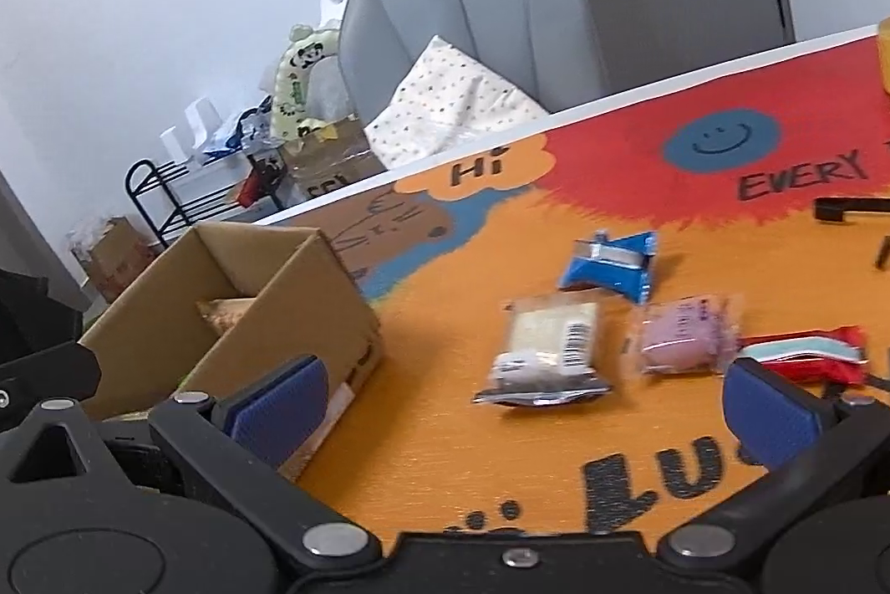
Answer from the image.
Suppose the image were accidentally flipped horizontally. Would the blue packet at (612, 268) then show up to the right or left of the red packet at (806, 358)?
Right
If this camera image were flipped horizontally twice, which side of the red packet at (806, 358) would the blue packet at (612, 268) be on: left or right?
Left
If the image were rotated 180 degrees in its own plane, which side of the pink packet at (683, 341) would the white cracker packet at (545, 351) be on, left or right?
Right
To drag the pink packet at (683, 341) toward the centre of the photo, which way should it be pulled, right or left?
Left
